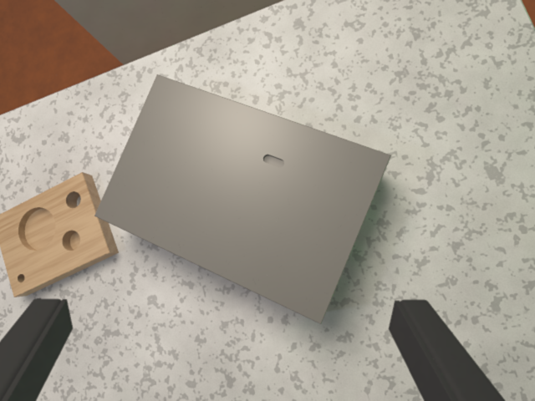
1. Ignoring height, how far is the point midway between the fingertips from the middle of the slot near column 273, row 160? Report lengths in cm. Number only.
7.7
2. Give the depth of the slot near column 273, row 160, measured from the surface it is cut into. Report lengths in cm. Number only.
0.4
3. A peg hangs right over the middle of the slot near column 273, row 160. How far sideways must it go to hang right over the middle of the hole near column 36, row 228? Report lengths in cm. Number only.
21.4
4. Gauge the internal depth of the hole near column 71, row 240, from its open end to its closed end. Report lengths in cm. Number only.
1.1
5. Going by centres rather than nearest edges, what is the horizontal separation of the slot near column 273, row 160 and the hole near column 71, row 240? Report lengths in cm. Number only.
18.3
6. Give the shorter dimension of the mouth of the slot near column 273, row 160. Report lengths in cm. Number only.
0.6
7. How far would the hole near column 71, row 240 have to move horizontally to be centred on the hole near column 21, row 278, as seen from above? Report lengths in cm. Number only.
5.6
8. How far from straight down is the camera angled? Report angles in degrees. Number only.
12
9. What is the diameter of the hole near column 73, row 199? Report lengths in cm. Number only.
1.4
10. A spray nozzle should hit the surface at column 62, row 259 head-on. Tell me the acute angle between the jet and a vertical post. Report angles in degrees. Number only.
0
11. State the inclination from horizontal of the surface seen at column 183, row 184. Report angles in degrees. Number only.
0
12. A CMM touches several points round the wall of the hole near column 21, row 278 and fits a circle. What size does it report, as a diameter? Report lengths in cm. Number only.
0.7
